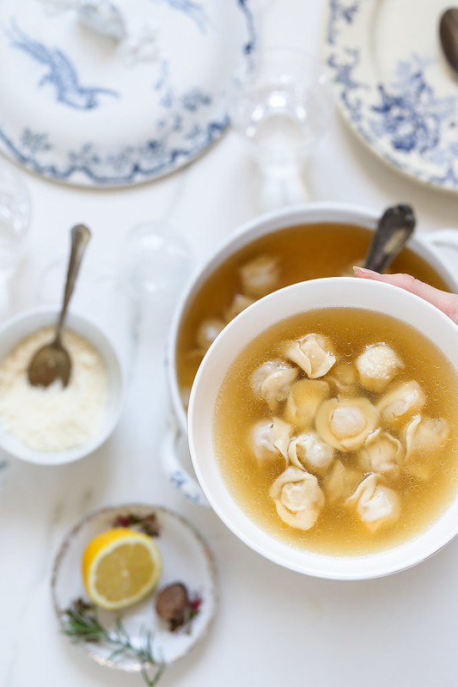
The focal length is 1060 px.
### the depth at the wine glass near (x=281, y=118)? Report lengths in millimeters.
878 mm

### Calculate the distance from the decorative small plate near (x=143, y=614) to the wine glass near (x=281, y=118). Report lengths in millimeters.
416 mm

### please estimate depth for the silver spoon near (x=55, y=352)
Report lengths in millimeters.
824 mm

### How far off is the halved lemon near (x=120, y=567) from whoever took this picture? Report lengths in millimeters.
809 mm

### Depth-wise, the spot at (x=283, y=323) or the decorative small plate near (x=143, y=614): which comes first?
the spot at (x=283, y=323)

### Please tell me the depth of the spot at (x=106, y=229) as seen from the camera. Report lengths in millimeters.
850 mm

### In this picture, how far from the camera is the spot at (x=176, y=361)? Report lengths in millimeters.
757 mm

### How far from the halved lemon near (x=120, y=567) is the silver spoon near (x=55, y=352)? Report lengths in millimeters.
173 mm

